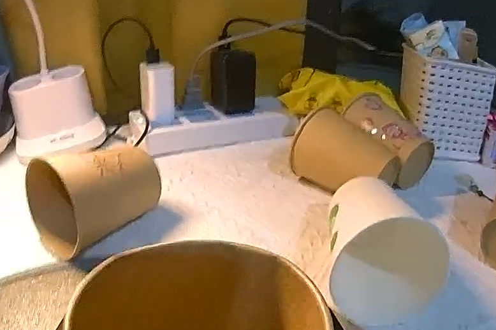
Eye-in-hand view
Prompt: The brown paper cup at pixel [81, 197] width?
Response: 5.5 cm

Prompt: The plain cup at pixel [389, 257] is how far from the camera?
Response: 20.8 cm

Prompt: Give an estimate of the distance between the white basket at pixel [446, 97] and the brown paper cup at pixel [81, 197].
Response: 37.7 cm

